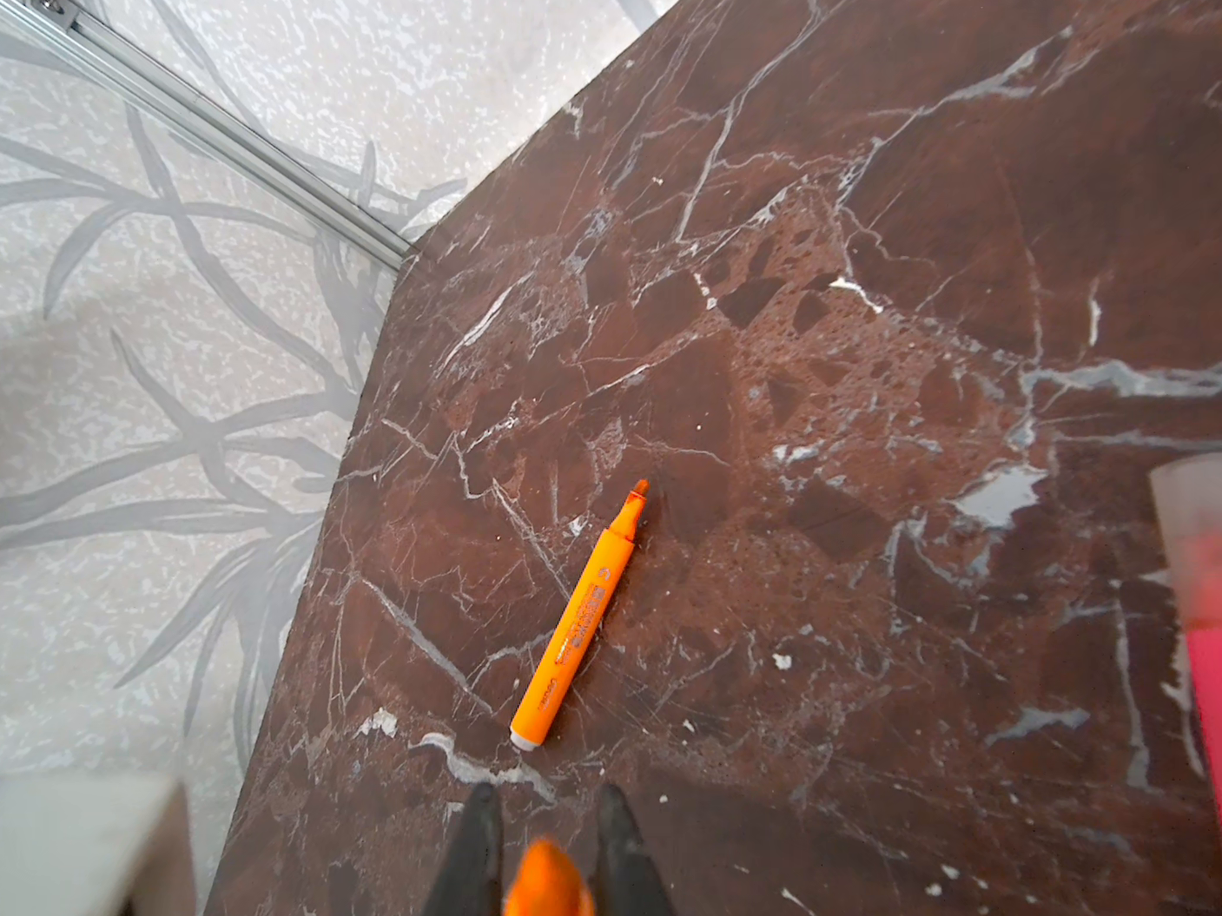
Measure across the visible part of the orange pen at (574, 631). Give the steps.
Physical span ≈ 12.2 cm
Opposite edges: (520, 747), (646, 480)
Span in the image = √((646 − 520)² + (747 − 480)²) = 295 px
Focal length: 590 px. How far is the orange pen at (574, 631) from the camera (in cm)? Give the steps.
Depth = focal length × physical span ÷ span in the image = 590 × 12.2 ÷ 295 = 24.4 cm
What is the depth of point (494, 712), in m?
0.296
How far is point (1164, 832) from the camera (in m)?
0.124
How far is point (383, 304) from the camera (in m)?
0.736
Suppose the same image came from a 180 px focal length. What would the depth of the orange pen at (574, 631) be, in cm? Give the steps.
Depth = focal length × physical span ÷ span in the image = 180 × 12.2 ÷ 295 = 7.4 cm
